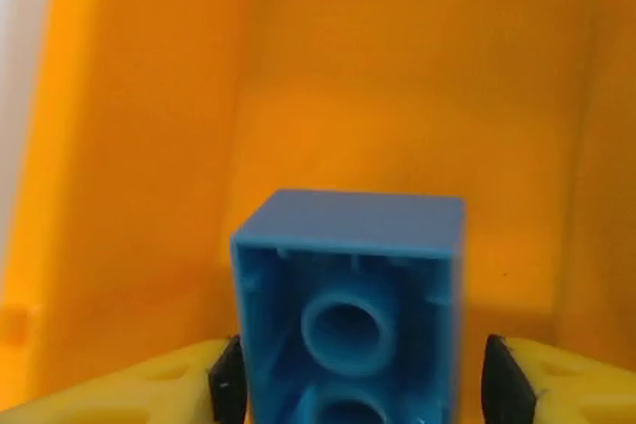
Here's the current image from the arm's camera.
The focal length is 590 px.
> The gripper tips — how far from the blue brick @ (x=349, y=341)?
about 0.006 meters
